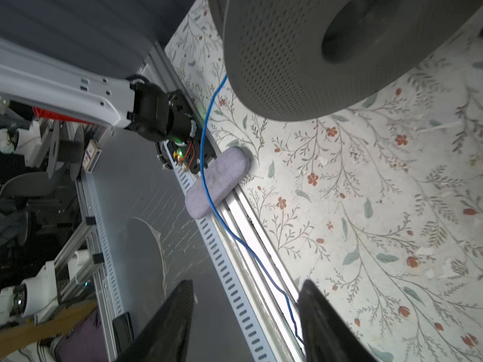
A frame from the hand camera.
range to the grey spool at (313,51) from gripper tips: 15.6 cm
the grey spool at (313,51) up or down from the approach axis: up
